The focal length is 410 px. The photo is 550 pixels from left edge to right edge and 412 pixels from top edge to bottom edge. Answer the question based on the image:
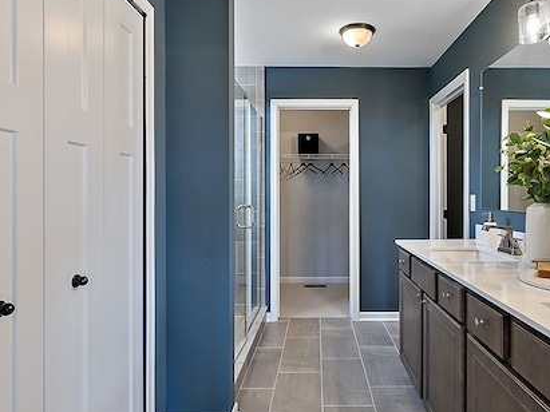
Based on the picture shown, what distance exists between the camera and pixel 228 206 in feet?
7.11

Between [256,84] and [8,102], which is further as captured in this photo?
[256,84]

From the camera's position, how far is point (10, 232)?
1115 millimetres

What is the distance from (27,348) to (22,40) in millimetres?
807

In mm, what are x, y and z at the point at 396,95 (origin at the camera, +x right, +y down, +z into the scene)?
(1183, -1066, 3867)

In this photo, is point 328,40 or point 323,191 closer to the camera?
point 328,40

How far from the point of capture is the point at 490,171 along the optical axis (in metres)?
2.57

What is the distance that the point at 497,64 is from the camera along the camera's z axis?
92.9 inches

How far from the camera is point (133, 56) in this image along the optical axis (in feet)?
5.99

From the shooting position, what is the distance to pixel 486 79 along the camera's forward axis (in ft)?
8.28

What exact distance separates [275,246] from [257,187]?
0.60 metres

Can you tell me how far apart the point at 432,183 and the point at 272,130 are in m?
1.61

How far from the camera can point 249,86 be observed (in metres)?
3.97

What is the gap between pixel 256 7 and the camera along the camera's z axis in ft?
8.93

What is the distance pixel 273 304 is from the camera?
405 cm

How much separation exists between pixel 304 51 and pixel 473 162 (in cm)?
168

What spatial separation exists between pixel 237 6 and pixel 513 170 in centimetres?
200

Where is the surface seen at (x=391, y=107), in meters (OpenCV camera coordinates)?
(1.13, -0.95, 3.88)

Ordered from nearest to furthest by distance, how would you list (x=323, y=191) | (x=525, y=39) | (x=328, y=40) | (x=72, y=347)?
1. (x=72, y=347)
2. (x=525, y=39)
3. (x=328, y=40)
4. (x=323, y=191)

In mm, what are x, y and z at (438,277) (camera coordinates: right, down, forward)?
(793, 346, 1925)

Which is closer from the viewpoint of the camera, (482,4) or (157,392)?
(157,392)

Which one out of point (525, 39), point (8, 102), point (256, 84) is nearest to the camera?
point (8, 102)

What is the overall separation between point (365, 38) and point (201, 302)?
2.12 m
